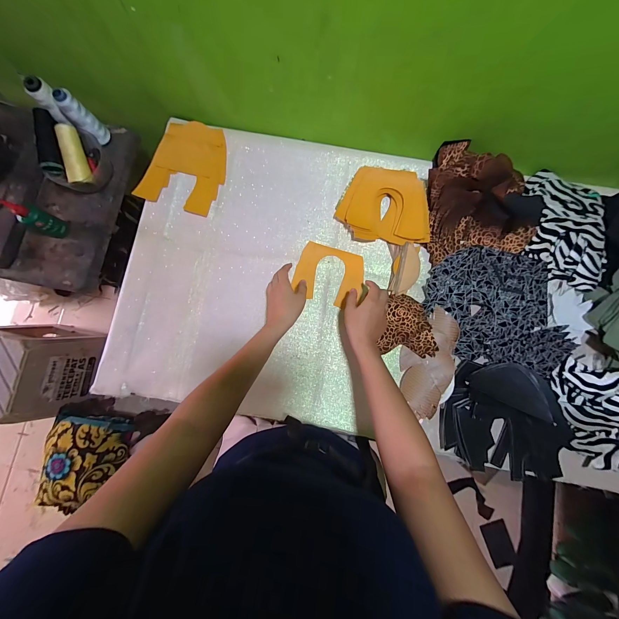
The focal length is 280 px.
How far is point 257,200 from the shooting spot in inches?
24.11

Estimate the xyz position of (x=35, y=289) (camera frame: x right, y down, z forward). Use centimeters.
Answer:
(-121.0, -8.7, 122.9)

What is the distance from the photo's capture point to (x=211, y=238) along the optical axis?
1.959 feet

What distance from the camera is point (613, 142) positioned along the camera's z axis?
0.54m

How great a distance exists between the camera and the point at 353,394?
1.829 ft

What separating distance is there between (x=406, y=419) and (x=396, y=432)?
23mm

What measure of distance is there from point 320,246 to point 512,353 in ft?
1.41

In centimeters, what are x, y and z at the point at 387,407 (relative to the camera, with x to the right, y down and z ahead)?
(11.2, 14.1, 40.1)

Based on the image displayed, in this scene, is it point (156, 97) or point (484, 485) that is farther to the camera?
point (484, 485)

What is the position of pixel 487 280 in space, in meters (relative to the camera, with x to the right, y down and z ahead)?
(0.353, -0.058, 0.551)

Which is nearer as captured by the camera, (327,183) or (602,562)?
(327,183)

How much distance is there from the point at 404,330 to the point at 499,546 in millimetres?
1271

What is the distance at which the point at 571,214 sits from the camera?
21.70 inches

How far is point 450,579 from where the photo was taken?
0.759 ft

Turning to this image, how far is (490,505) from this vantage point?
119.5 centimetres

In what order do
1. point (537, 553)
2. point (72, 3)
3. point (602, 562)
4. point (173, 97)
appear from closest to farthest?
point (72, 3), point (173, 97), point (602, 562), point (537, 553)

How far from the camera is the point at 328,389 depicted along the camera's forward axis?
55.2 centimetres

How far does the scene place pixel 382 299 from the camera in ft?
1.63

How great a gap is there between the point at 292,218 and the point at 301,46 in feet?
0.91

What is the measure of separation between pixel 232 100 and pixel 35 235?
0.51m

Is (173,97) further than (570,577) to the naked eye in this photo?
No

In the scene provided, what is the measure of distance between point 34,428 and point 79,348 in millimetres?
582

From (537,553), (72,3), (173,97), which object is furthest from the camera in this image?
(537,553)
